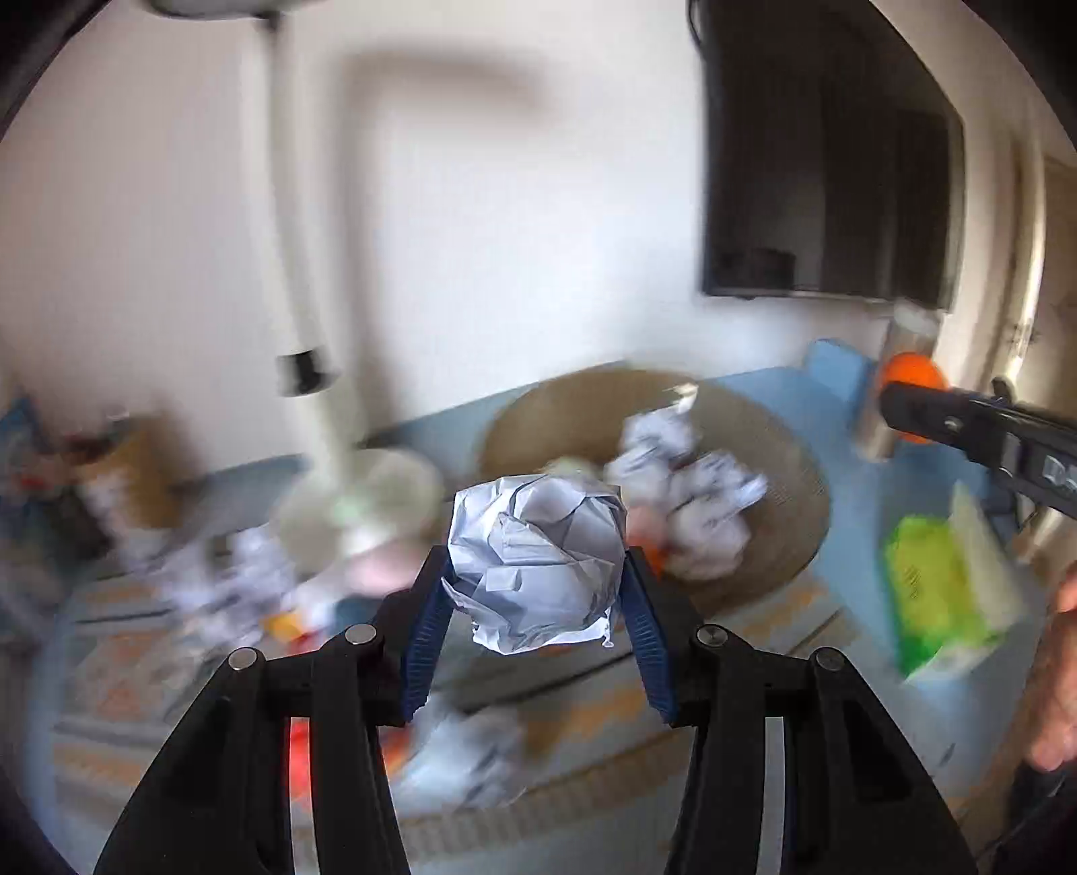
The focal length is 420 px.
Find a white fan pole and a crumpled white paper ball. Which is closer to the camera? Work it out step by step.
White fan pole: at (297, 283), depth ≈ 25.3 cm
Crumpled white paper ball: at (536, 563), depth ≈ 10.1 cm
Compare the depths: 10.1 < 25.3
Closer: crumpled white paper ball
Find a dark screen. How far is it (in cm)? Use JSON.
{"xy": [828, 155], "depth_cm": 28.6}
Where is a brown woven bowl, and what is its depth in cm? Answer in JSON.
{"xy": [795, 472], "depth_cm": 29.2}
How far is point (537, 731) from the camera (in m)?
0.20
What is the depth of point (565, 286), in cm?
40.8
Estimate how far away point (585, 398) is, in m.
0.39
